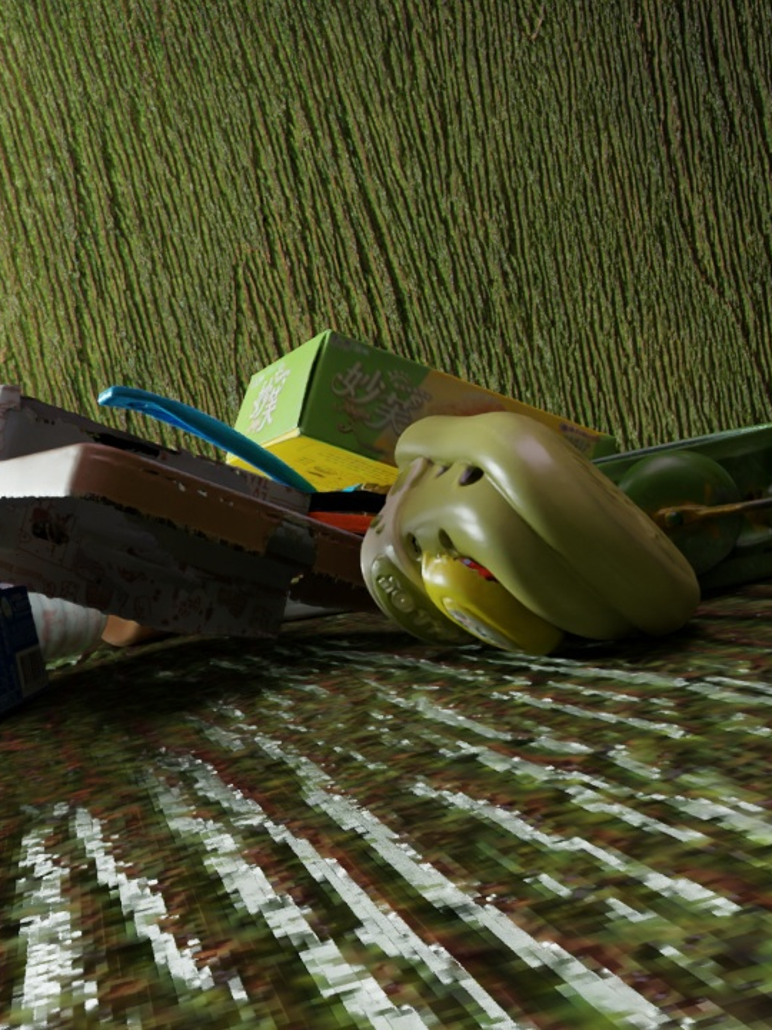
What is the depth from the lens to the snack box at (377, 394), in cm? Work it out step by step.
Edges: (293, 349), (591, 458)
Physical size parallel to the image plane ≈ 20.7 cm
Size in pixels = √((591 - 293)² + (458 - 349)²) = 317 px
Focal length ≈ 1310 px
Distance = focal length × physical size / size in pixels = 1310 × 20.7 / 317 = 85.5 cm
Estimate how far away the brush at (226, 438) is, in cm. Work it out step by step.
Edges: (99, 393), (372, 514)
Physical size parallel to the image plane ≈ 17.9 cm
Size in pixels = √((372 - 99)² + (514 - 393)²) = 299 px
Distance = focal length × physical size / size in pixels = 1310 × 17.9 / 299 = 78.4 cm
